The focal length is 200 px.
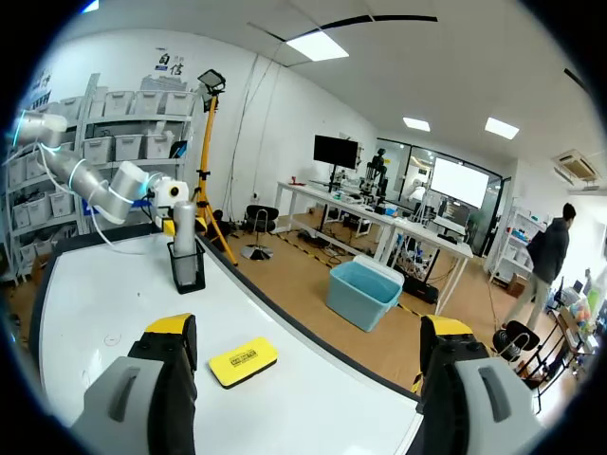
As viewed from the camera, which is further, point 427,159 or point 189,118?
point 427,159

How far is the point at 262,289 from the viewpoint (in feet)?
5.44

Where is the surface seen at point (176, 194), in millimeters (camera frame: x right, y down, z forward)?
(-312, -88, 394)

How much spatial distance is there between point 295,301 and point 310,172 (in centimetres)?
279.2

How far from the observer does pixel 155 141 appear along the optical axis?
1.27 meters

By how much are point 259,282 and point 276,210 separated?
2.264 feet

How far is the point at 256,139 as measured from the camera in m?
2.65

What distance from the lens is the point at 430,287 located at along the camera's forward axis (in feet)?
6.58

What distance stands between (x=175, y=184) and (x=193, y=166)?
2137mm

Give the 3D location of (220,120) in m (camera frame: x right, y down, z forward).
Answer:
(-1.141, -1.441, 2.119)

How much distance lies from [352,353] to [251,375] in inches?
46.28

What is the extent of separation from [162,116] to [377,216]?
2229mm

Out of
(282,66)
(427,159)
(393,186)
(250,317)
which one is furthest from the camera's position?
(393,186)

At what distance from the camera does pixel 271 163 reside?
118.85 inches

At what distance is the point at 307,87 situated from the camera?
9.585 feet

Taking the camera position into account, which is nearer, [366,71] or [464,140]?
[366,71]

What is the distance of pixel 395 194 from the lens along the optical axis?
5.35m

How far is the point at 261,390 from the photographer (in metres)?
0.23

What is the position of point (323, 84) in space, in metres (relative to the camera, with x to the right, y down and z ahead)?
(0.291, -2.806, 3.052)

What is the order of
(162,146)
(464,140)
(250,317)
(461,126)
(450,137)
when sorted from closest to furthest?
(250,317) < (162,146) < (461,126) < (464,140) < (450,137)

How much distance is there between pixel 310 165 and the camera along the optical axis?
3.70m

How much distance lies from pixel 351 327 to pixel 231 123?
272.1 centimetres

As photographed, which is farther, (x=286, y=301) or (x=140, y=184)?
(x=286, y=301)
